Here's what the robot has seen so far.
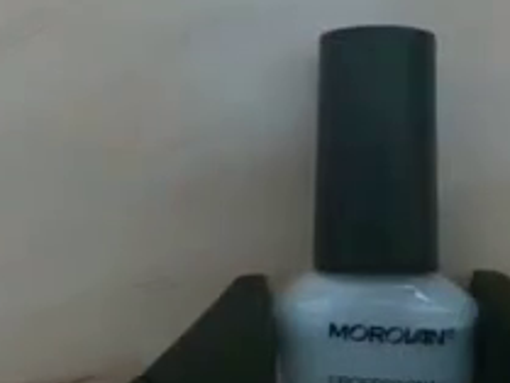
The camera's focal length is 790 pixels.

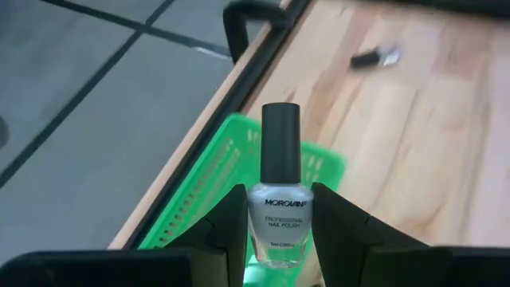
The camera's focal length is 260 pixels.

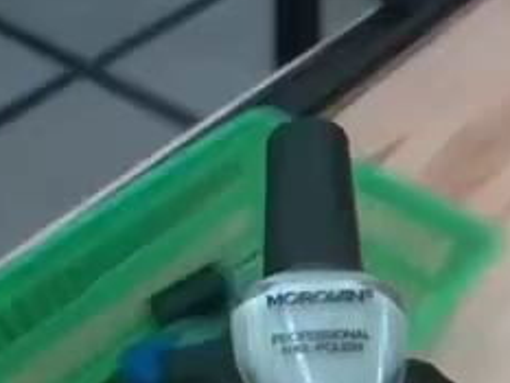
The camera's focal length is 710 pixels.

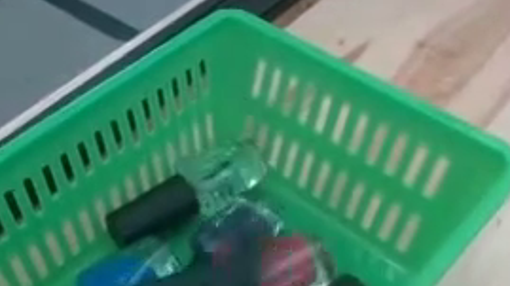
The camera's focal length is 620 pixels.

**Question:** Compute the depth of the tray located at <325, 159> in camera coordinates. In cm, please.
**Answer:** 22.4 cm

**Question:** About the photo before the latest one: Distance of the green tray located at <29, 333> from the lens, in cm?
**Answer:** 23.5 cm

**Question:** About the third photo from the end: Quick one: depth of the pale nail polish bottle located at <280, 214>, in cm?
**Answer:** 8.9 cm

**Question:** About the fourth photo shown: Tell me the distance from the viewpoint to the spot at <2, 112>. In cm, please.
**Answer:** 153.4 cm

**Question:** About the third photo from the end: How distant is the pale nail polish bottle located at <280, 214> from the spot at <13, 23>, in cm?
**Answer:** 299.4 cm

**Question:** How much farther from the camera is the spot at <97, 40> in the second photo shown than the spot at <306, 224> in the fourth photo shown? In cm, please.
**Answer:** 161.4 cm

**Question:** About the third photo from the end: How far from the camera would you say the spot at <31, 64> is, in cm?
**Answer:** 182.9 cm

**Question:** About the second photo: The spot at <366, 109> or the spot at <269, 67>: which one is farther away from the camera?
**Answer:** the spot at <269, 67>

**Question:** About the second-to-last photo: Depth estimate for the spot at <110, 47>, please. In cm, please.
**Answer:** 224.5 cm

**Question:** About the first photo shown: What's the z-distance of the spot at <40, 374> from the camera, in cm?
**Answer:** 10.8 cm

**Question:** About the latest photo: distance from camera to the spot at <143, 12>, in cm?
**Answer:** 187.9 cm

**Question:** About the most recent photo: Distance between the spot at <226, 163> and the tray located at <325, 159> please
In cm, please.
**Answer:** 3.7 cm

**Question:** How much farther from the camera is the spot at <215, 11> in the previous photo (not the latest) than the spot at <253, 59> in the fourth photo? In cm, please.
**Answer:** 214.6 cm

